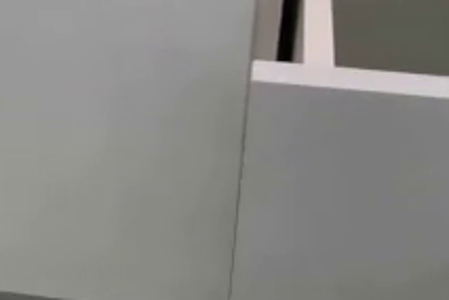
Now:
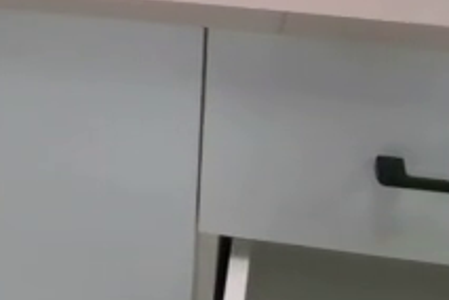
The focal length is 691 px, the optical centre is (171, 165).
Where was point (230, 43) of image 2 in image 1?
out of view
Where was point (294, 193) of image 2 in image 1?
out of view
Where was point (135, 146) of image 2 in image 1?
out of view
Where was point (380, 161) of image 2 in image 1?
out of view
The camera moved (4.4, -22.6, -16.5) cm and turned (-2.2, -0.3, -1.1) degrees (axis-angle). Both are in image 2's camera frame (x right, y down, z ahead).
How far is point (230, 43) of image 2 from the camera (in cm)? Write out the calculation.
Same point in image 1: out of view, so can't triangulate
Estimated depth ≈ 47.0 cm
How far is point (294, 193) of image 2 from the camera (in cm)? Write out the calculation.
Same point in image 1: out of view, so can't triangulate
Estimated depth ≈ 54.9 cm
